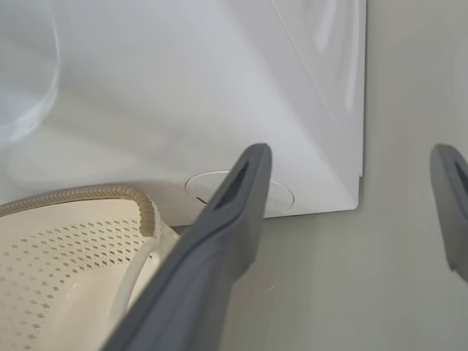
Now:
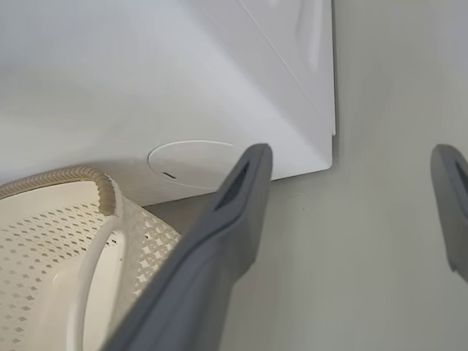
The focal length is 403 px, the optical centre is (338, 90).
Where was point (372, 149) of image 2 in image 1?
[396, 195]
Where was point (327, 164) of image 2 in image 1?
[353, 204]
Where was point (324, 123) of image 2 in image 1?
[353, 165]
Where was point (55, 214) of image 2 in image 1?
[86, 227]
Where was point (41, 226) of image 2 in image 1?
[69, 236]
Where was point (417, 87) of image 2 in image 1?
[444, 139]
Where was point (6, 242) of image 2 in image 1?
[32, 249]
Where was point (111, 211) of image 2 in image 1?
[150, 232]
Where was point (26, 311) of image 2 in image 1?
[40, 319]
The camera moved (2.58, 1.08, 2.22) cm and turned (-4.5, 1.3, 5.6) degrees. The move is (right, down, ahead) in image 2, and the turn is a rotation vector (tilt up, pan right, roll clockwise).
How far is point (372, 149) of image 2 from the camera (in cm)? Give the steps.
Match in image 1: (396, 195)
Lens distortion: small
Corrected for the turn = (396, 195) rotated by (4.5, -1.3, -5.6) degrees = (394, 156)
Parallax in x = 394 - 372 = 22 px
Pixels from centre = 394 - 338 = 56 px
Depth = (focal length * move right - pixels from centre * move ahead) / parallax = (403 * 2.58 - 56 * 2.22) / 22 = (1039.74 - 124.32) / 22 = 915.42 / 22 = 41.6 cm
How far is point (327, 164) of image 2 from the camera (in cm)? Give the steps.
Match in image 1: (353, 204)
Lens distortion: small
Corrected for the turn = (353, 204) rotated by (4.5, -1.3, -5.6) degrees = (353, 169)
Parallax in x = 353 - 327 = 26 px
Pixels from centre = 353 - 338 = 15 px
Depth = (focal length * move right - pixels from centre * move ahead) / parallax = (403 * 2.58 - 15 * 2.22) / 26 = (1039.74 - 33.3) / 26 = 1006.44 / 26 = 38.7 cm
